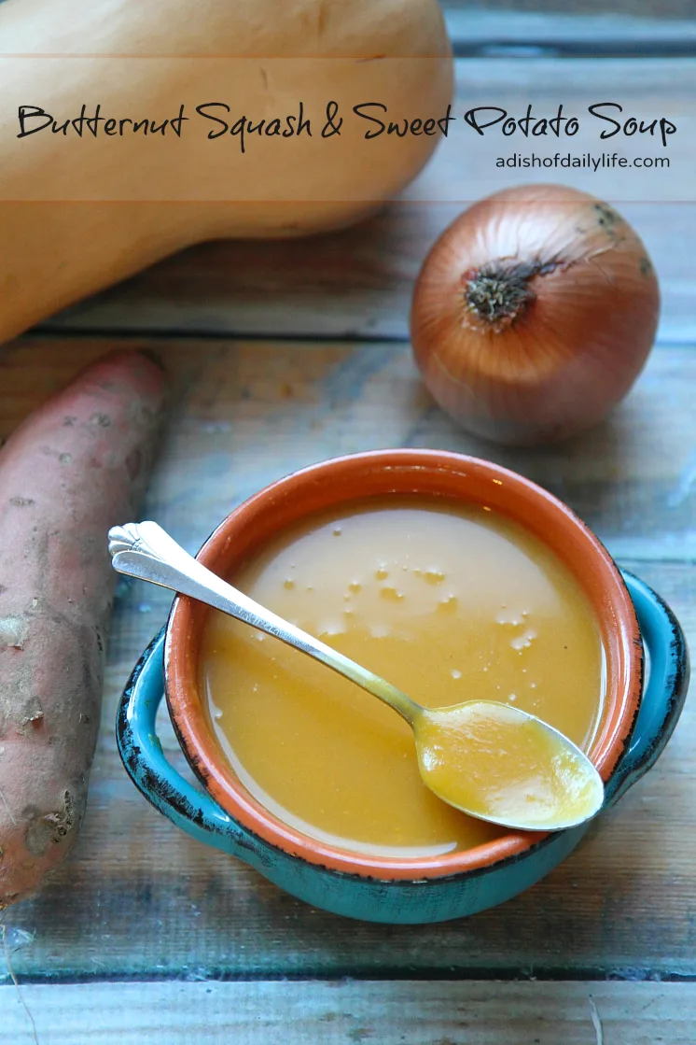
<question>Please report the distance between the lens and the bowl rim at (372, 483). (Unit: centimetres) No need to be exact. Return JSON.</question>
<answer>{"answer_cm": 43}</answer>
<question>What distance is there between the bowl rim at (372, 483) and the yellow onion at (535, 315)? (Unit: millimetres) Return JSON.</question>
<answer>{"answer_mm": 76}</answer>
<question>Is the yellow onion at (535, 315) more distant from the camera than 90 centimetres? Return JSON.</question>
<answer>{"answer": false}</answer>
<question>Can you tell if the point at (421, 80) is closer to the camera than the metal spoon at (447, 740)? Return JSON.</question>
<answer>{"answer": false}</answer>
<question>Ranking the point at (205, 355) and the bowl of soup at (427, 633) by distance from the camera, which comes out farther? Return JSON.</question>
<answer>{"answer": "point at (205, 355)"}</answer>
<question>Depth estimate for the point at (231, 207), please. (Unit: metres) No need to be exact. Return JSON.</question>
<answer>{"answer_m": 0.50}</answer>
